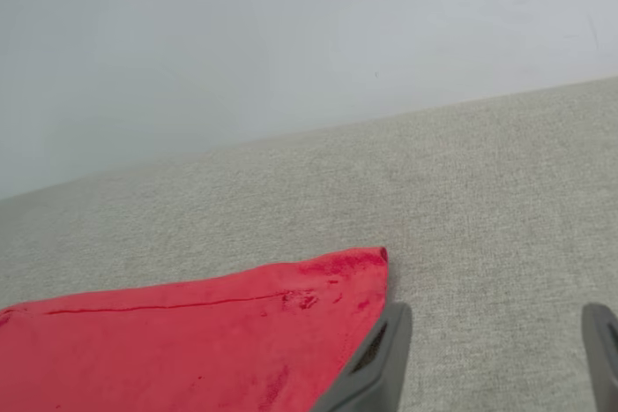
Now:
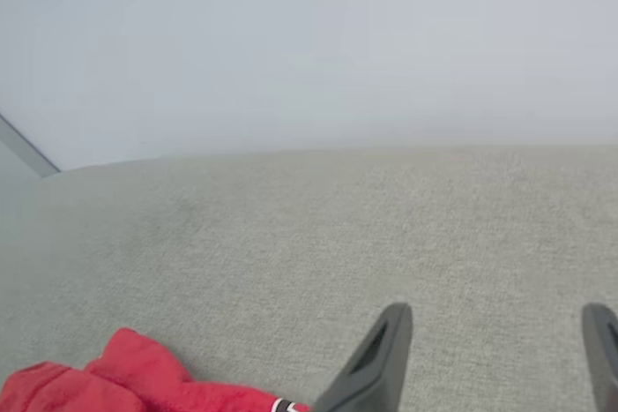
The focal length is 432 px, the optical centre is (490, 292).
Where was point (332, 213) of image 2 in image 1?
[86, 235]
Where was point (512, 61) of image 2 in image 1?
[319, 40]
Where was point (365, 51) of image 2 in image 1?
[146, 54]
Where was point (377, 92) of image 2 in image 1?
[176, 100]
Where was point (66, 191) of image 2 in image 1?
out of view
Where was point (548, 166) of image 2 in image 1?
[354, 135]
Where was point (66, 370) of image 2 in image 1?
out of view
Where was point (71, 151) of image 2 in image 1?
out of view
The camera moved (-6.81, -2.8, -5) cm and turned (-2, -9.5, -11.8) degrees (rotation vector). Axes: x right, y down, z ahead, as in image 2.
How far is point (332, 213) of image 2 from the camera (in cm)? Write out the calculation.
Same point in image 1: (86, 235)
Lens distortion: too large to triangulate
Depth by eye ≈ 34.9 cm
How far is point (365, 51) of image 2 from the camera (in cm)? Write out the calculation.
Same point in image 1: (146, 54)
Lens distortion: too large to triangulate
Depth by eye ≈ 50.4 cm
